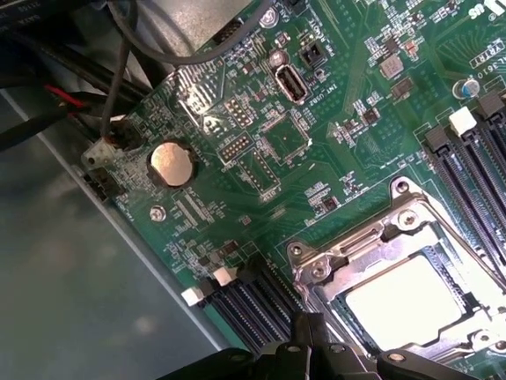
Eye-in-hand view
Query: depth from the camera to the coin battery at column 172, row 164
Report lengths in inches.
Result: The depth is 6.2 inches.
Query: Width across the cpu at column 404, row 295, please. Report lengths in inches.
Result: 1.7 inches or so.
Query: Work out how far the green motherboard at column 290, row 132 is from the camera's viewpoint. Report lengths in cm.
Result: Estimated at 15.0 centimetres.
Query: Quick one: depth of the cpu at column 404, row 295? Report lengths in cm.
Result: Roughly 15.9 centimetres from the viewpoint.
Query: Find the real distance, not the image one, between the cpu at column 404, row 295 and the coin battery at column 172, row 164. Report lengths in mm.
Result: 122 millimetres
